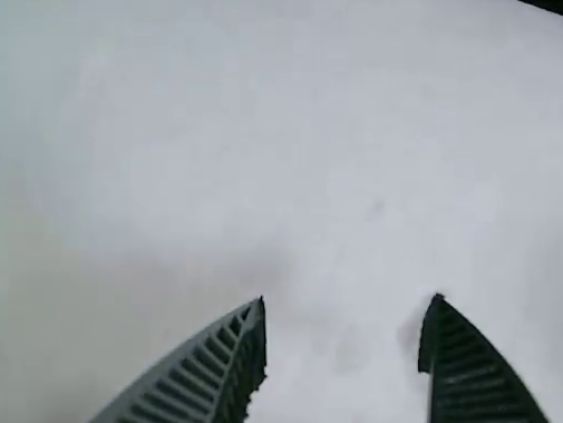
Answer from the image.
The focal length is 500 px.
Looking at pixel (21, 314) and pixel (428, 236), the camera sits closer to pixel (21, 314).
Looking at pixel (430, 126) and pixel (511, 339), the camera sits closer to pixel (511, 339).
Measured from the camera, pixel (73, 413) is 16.9 cm away.
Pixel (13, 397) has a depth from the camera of 17.0 cm.
